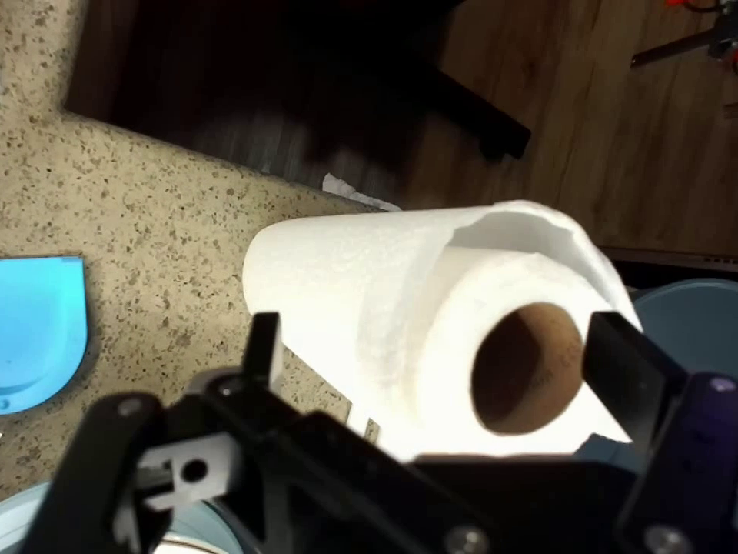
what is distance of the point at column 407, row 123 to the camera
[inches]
54.6 in or so.

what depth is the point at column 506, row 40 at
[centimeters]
Around 146.7 cm.

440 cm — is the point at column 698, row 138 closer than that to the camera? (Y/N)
Y

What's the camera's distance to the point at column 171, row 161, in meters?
0.395 m.

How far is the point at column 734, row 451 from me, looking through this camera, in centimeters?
Approximately 9.4 cm.

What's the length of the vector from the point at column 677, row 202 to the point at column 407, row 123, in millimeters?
~923 mm

